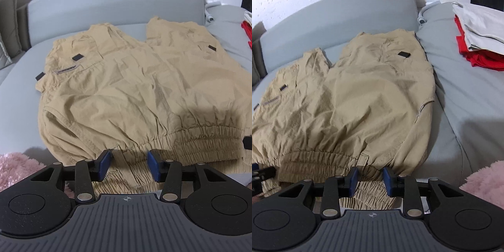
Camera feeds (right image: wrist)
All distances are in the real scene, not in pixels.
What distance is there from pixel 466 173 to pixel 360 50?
14.85 inches

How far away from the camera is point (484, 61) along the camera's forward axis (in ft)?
0.645

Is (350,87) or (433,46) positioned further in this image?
(433,46)

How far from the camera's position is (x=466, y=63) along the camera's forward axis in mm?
234

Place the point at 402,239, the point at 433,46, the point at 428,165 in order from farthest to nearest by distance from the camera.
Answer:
the point at 433,46 → the point at 428,165 → the point at 402,239

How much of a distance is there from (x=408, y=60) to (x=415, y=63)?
21 mm

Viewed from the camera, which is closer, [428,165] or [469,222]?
[469,222]

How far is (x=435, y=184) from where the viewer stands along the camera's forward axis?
0.079m

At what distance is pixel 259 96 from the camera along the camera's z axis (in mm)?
484

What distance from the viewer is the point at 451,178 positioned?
163 mm

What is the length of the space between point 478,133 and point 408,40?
1.088ft

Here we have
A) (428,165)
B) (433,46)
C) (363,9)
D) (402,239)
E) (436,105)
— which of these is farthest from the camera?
(363,9)

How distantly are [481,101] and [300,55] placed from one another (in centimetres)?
74.8

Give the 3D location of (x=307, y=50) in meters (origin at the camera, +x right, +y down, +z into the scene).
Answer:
(-0.336, -0.372, 0.579)

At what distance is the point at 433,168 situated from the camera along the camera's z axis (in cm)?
17.5

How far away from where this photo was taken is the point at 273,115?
0.329m

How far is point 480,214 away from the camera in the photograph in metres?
0.044

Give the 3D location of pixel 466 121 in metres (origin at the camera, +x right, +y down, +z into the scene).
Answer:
(0.135, -0.009, 0.194)

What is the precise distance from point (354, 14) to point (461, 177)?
645 mm

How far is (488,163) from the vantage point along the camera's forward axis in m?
0.151

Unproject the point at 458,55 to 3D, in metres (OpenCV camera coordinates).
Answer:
(0.174, -0.154, 0.255)

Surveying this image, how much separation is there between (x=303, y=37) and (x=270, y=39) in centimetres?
22.1

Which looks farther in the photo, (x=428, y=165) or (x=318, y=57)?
(x=318, y=57)
